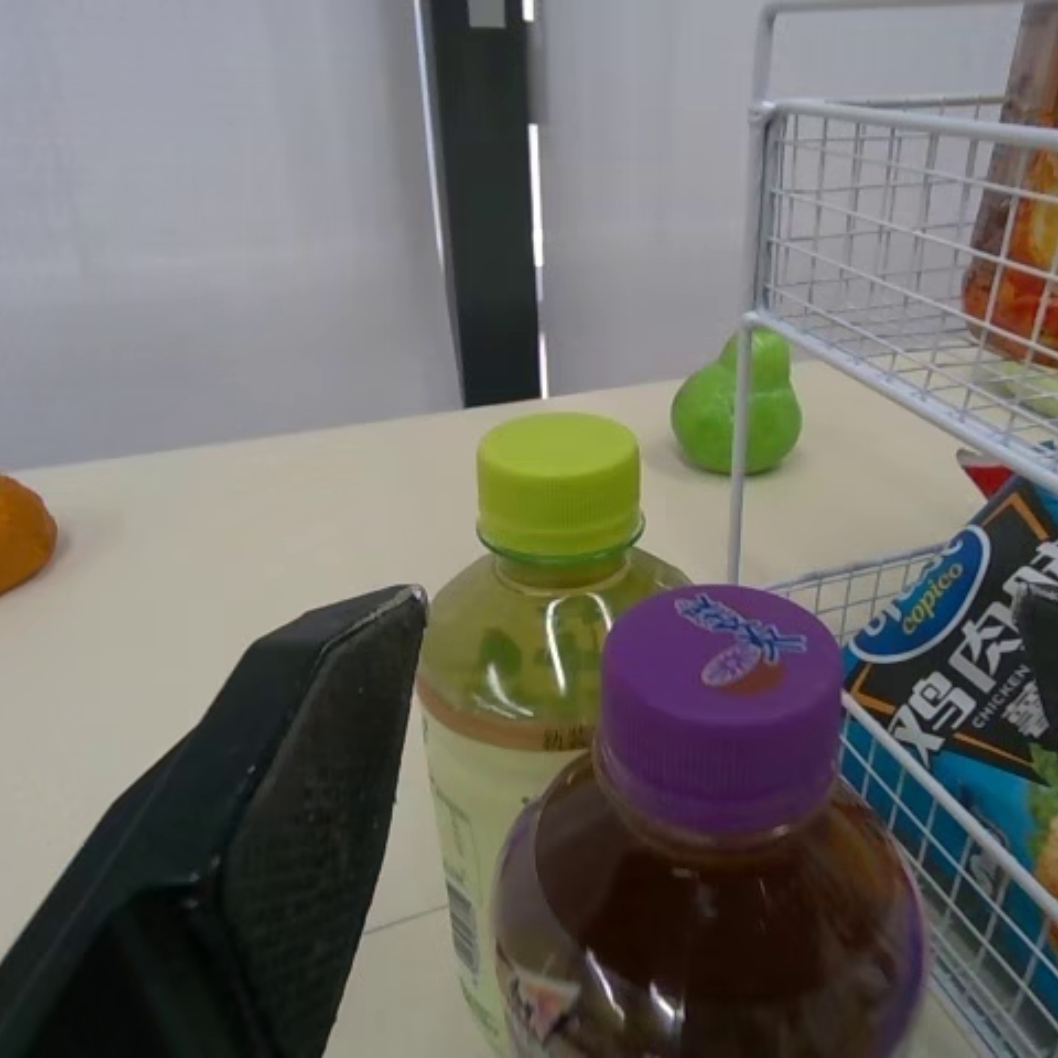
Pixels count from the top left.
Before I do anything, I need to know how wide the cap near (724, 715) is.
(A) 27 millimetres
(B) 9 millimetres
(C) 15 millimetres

A

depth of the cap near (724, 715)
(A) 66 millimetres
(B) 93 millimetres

B

